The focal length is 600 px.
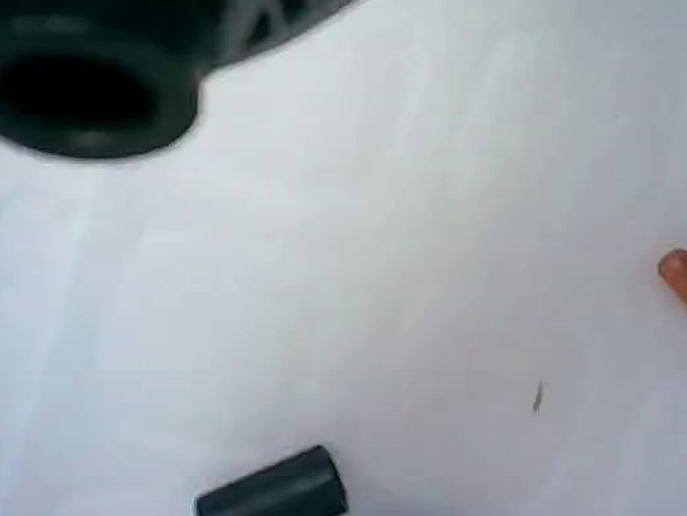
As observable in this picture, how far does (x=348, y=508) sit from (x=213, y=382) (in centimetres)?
9.1

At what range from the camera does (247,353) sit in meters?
0.311

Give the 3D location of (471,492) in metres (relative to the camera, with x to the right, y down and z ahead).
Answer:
(0.064, 0.118, 0.302)

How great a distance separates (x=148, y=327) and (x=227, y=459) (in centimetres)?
7.7

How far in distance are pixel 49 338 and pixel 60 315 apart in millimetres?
12

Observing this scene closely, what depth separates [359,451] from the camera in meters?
0.304

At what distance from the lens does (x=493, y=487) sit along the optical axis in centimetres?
30.3

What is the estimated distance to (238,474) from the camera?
0.300 meters

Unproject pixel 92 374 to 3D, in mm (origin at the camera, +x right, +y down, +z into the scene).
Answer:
(-124, 57, 307)

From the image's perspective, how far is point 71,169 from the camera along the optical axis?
32.6 cm

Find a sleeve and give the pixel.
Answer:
(75, 88)

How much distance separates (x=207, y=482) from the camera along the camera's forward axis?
299 millimetres

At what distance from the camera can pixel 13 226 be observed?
12.58 inches

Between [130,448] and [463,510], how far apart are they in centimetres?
16.6

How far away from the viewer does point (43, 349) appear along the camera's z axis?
1.011ft
